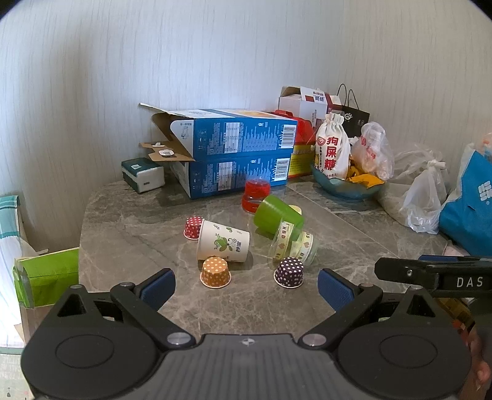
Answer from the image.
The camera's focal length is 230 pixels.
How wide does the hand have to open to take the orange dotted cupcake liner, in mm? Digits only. 45
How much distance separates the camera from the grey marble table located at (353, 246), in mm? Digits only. 435
